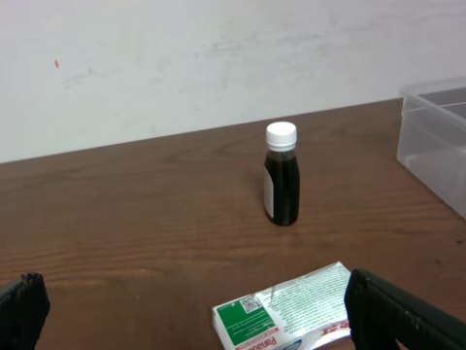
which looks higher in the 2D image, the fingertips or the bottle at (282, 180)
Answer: The bottle at (282, 180)
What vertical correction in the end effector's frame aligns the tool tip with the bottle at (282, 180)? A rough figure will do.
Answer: Down: 8 cm
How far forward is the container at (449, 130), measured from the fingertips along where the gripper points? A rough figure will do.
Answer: Approximately 24 cm
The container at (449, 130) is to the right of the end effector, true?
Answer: Yes
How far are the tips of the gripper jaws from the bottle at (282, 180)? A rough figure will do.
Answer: Approximately 26 cm
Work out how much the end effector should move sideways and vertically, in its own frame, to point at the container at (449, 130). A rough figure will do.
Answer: Right: 27 cm, then down: 3 cm
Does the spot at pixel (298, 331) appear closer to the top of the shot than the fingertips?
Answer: No
